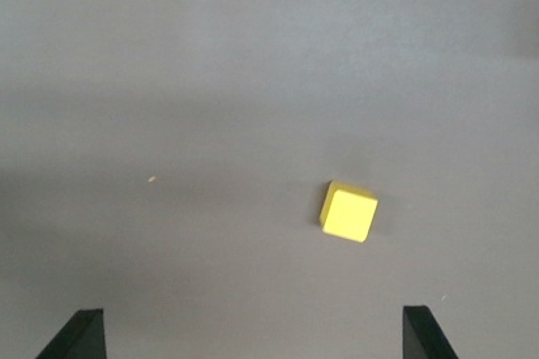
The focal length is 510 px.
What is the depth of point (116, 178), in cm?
60.2
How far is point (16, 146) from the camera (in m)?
0.593
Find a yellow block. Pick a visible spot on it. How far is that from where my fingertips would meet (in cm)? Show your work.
Where the fingertips would meet: at (254, 316), depth ~ 16.4 cm
Yellow block: at (349, 212), depth ~ 56.5 cm
Ahead = object depth - fingertip depth = 56.5 - 16.4 = 40.1 cm
Right of the fingertips ~ 7.9 cm
Down from the fingertips ~ 2.9 cm
Straight-line distance = sqrt(ahead**2 + right**2 + down**2) = sqrt(40.1**2 + 7.9**2 + 2.9**2) = 41.0 cm
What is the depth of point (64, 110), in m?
0.588
